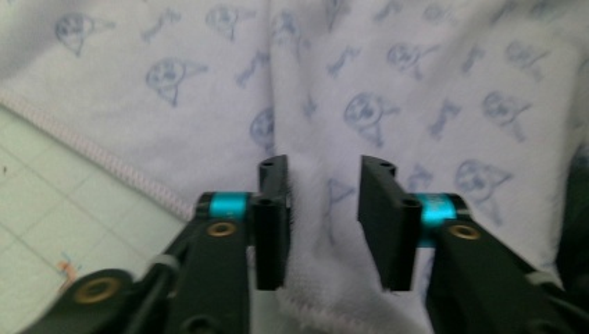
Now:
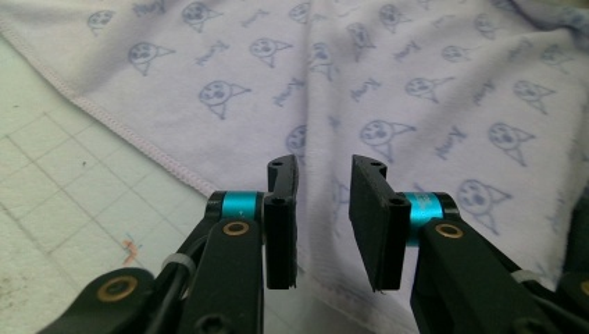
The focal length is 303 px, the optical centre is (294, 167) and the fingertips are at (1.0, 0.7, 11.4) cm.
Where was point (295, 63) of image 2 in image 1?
[259, 34]
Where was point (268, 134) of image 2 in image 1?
[229, 121]
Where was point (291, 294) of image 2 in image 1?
[264, 311]
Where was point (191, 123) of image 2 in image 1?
[136, 112]
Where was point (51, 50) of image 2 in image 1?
out of view
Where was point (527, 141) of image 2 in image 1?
[523, 112]
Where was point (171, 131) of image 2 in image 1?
[112, 123]
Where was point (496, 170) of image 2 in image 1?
[494, 147]
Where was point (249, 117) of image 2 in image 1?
[206, 102]
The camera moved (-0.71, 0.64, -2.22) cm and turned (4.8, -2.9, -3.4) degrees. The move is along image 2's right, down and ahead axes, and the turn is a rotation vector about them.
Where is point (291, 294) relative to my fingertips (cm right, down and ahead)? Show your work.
Match in image 1: (264, 311)
Lens distortion: small
Without the rotation = (264, 311) rotated by (-4.8, 2.9, 3.4) degrees = (269, 341)
Disparity in y = 341 − 294 = 47 px
Pixels from centre = 341 − 167 = 174 px
Depth = (focal length × move down − pixels from centre × move ahead) / disparity = (303 × 0.64 − 174 × (-2.22)) / 47 = (193.92 − (-386.28)) / 47 = 580.2 / 47 = 12.3 cm
Right of the camera = (x − centre x) × depth / focal length = (291 − 294) × 12.3 / 303 = -0.1 cm
Down from the camera = (y − centre y) × depth / focal length = (294 − 167) × 12.3 / 303 = 5.2 cm
Offset = (right, down, depth) − fingertips = (-0.1, 5.2, 12.3) − (1.0, 0.7, 11.4) = (-1.1, 4.5, 0.9) cm
Would closing now pinch that exact spot? no
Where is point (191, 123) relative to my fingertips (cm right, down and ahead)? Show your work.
Match in image 1: (136, 112)
Lens distortion: small
Without the rotation = (136, 112) rotated by (-4.8, 2.9, 3.4) degrees = (159, 130)
Disparity in x = 159 − 191 = -32 px
Pixels from centre = 159 − 294 = -135 px
Depth = (focal length × move right − pixels from centre × move ahead) / disparity = (303 × (-0.71) − (-135) × (-2.22)) / (-32) = (-215.13 − 299.7) / (-32) = -514.83 / (-32) = 16.1 cm
Right of the camera = (x − centre x) × depth / focal length = (191 − 294) × 16.1 / 303 = -5.5 cm
Down from the camera = (y − centre y) × depth / focal length = (123 − 167) × 16.1 / 303 = -2.3 cm
Offset = (right, down, depth) − fingertips = (-5.5, -2.3, 16.1) − (1.0, 0.7, 11.4) = (-6.5, -3.0, 4.7) cm
Would closing now pinch that exact spot? no
